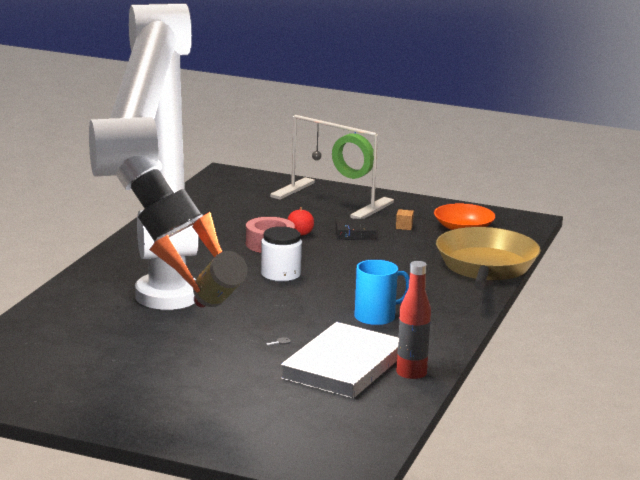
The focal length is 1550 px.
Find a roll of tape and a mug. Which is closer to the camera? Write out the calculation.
Roll of tape: pixel (340, 161), depth ≈ 388.3 cm
Mug: pixel (377, 291), depth ≈ 323.3 cm
Depths: 323.3 < 388.3
Closer to the camera: mug
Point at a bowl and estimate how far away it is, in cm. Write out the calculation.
Location: (463, 216)
Edge pixels: (436, 217), (494, 217)
Apparent span = 494 − 436 = 58 px
Actual span ≈ 14.2 cm
Distance from the camera = focal length × actual span / apparent span = 1550 × 14.2 / 58 = 379.5 cm
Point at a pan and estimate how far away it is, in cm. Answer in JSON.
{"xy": [487, 253], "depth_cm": 364.5}
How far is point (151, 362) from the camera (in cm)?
305.9
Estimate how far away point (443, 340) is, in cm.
320.0
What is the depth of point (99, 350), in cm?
310.1
